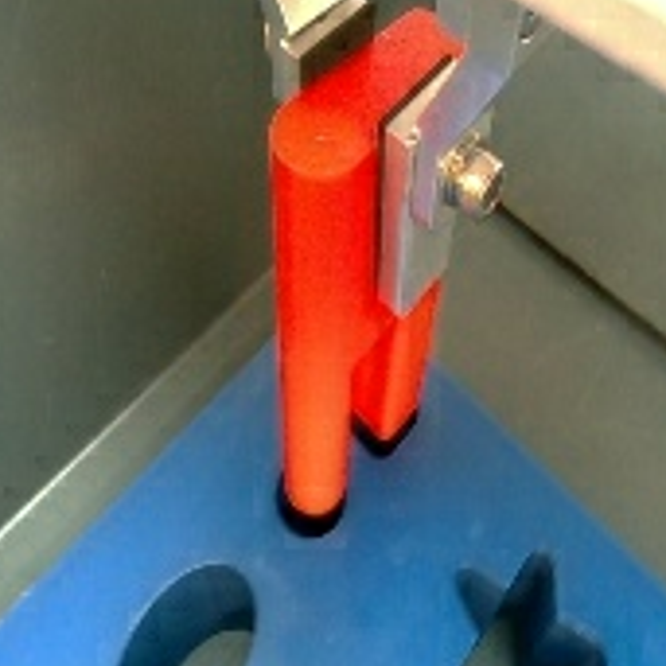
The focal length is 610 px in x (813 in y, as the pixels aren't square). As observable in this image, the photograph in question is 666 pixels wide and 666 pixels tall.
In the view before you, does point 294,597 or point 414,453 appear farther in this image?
point 414,453

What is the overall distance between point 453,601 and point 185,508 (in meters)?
0.086

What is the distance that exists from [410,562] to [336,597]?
0.079 feet

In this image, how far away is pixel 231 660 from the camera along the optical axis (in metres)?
0.214

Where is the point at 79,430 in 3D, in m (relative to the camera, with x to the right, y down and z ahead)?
(-0.106, 0.031, 0.252)

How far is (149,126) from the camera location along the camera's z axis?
0.778ft

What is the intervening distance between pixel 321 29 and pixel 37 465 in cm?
18.7

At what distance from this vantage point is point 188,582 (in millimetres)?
185

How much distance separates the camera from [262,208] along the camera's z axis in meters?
0.289

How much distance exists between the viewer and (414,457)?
0.661 feet

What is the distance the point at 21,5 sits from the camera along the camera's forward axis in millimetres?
194

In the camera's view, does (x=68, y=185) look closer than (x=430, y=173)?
No

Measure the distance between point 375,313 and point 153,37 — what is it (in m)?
0.138

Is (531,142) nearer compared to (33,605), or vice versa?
(33,605)

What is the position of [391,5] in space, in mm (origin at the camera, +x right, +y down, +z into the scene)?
(28, -118, 296)

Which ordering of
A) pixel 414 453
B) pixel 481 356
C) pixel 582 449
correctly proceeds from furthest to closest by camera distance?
pixel 481 356
pixel 582 449
pixel 414 453

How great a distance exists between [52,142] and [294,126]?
130 mm

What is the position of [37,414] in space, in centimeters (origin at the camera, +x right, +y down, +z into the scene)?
(-11.6, 2.4, 23.7)

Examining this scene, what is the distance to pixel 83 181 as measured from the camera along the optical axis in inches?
8.84

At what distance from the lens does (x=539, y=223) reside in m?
0.309

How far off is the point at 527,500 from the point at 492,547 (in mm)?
18

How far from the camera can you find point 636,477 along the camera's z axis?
255mm

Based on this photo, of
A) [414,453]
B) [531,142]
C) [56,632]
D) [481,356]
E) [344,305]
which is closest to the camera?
[344,305]
